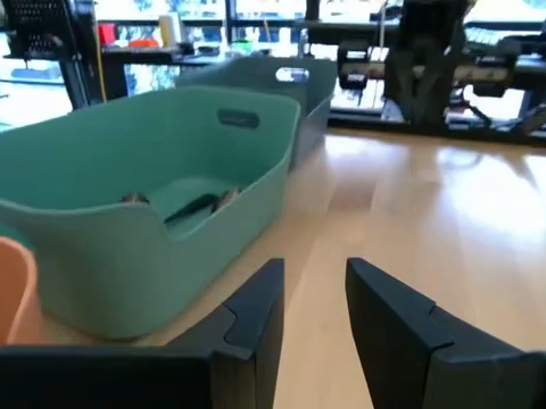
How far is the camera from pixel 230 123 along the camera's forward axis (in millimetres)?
436

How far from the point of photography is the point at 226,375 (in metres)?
0.039

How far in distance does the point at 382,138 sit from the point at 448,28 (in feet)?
0.865

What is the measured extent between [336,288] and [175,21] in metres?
2.199

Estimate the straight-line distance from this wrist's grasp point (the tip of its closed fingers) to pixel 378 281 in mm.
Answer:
26

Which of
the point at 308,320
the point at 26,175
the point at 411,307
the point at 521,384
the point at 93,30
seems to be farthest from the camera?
the point at 93,30

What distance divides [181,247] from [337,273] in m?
0.136

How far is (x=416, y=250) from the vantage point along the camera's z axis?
1.122 feet

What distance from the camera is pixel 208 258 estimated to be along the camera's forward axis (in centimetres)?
27.8

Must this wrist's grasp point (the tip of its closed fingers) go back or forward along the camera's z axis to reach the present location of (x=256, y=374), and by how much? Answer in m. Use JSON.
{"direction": "back", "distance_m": 0.051}

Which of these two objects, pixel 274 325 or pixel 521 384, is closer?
pixel 521 384

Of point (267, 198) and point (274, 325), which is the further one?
point (267, 198)

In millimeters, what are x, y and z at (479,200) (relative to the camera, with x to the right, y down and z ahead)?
(246, -5, 432)

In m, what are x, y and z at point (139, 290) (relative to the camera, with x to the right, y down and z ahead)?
(-0.086, 0.056, 0.238)

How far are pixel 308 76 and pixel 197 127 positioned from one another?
278 mm

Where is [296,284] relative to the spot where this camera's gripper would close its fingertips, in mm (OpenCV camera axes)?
(7, 45, 190)

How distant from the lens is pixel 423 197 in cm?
44.3

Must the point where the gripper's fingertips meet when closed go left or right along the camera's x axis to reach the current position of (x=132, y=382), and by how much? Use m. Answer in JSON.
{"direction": "left", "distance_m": 0.026}

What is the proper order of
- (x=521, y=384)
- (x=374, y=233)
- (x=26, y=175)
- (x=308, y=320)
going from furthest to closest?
(x=374, y=233) > (x=26, y=175) > (x=308, y=320) > (x=521, y=384)

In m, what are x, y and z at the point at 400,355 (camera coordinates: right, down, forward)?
(0.024, 0.028, 0.068)

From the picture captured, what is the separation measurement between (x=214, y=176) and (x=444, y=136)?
412mm

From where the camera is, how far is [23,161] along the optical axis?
30.8 cm

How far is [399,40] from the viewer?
0.394 metres

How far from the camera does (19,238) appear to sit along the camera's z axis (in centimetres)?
21.8

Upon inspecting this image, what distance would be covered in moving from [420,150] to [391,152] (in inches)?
1.86

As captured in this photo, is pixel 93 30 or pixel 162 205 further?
pixel 93 30

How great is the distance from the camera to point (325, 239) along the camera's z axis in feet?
1.179
